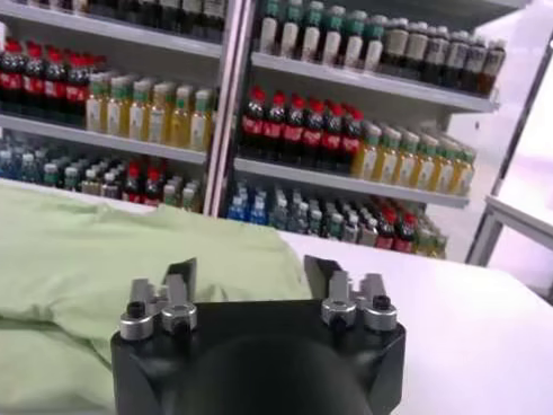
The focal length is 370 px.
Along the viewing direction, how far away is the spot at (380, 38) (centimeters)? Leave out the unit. 128.3
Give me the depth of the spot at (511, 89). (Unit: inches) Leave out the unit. 52.0
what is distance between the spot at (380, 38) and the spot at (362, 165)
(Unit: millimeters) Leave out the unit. 428
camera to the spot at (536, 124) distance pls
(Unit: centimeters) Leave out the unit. 192.3
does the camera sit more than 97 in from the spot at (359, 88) no
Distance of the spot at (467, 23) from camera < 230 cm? yes
